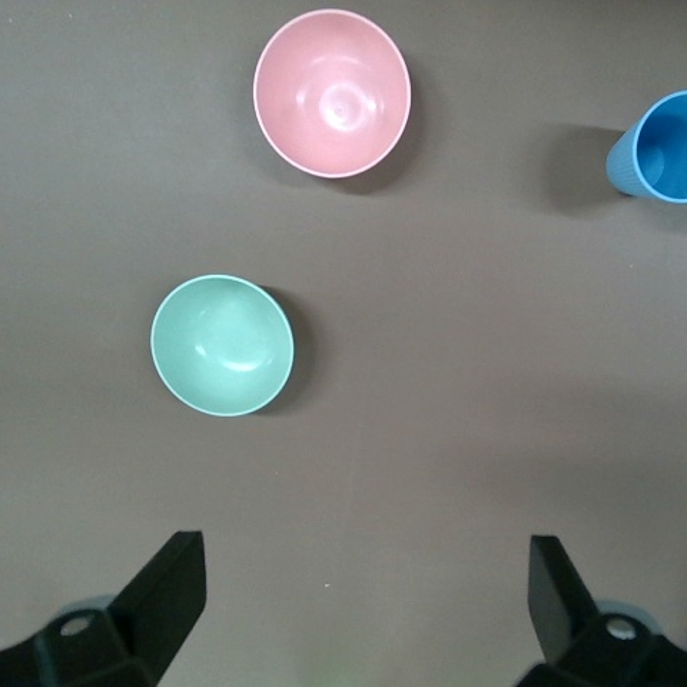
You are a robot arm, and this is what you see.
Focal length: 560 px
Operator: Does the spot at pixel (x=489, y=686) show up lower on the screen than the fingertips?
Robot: Yes.
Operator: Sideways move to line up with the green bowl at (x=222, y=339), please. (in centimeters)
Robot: From here, 18 centimeters to the left.
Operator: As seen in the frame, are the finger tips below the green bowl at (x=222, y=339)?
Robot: Yes.
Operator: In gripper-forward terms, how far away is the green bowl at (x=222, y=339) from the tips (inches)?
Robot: Close to 16 inches.
